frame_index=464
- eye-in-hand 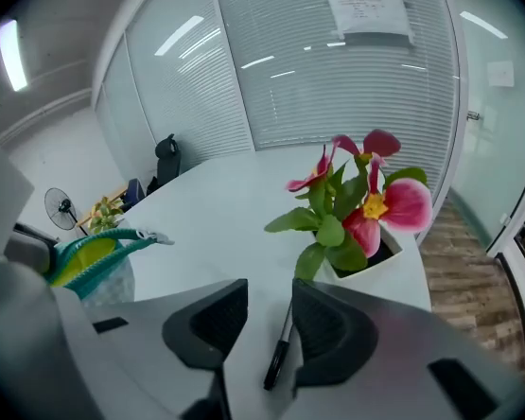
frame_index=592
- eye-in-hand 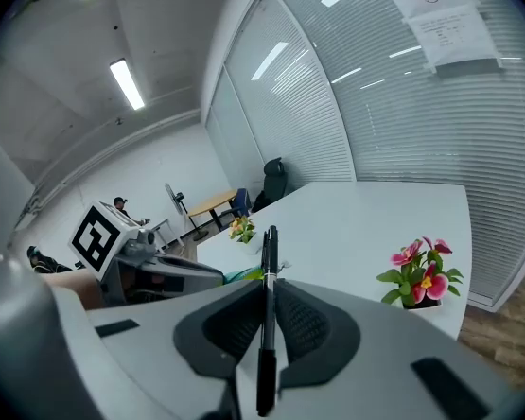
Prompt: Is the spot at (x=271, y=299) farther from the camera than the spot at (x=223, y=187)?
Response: No

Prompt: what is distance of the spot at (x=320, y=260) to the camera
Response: Approximately 15.0 in

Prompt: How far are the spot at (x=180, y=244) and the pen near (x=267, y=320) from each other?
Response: Approximately 143.8 in

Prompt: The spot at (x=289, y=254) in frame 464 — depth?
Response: Approximately 7.7 in

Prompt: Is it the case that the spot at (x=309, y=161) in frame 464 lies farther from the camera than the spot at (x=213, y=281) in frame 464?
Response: Yes

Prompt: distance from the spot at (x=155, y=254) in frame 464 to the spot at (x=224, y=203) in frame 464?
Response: Approximately 8.0 in

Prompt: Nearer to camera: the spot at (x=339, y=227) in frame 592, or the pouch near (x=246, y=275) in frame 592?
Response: The pouch near (x=246, y=275) in frame 592

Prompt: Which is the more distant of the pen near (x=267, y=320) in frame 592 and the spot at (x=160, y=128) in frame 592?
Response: The spot at (x=160, y=128) in frame 592

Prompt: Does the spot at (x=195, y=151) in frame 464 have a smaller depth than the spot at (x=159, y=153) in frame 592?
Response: Yes

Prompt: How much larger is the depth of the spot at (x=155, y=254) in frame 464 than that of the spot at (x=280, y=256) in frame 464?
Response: Approximately 2.6 in

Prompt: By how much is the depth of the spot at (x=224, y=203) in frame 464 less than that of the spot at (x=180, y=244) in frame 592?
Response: 107.6 in

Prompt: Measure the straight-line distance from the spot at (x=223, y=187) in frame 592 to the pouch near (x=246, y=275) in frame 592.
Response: Approximately 137.7 in

